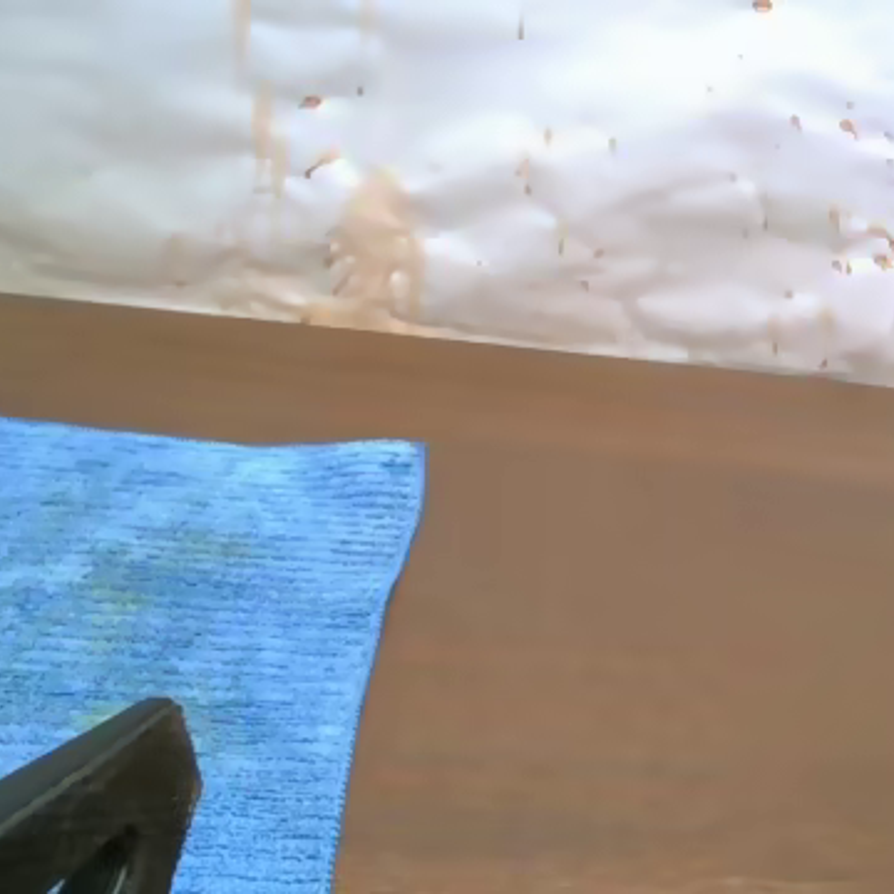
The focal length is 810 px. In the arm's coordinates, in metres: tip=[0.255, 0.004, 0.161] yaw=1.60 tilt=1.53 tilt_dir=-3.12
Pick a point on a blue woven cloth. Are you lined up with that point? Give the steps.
Blue woven cloth: at (40, 572)
Where the gripper would land if lowered straight down: below the image
Error right in the image: about -0.217 m
Error up in the image: about 0.198 m
Image right, in the arm's axes = (cos(yaw), sin(yaw)) = (cos(1.60), sin(1.60)) = (-0.029, 1.000)
Image up, in the arm's axes = (-sin(yaw), cos(yaw)) = (-1.000, -0.029)
Move = error right * image right + error up * image up = -0.217 * (-0.029, 1.000) + 0.198 * (-1.000, -0.029) = (-0.192, -0.223) m
Goal = tip + move = (0.255, 0.004) + (-0.192, -0.223) = (0.063, -0.219) m
Distance to move = sqrt((-0.192)^2 + (-0.223)^2) = 0.294 m
Lined up (within 0.02 m)? 0.294 >= 0.02, so no
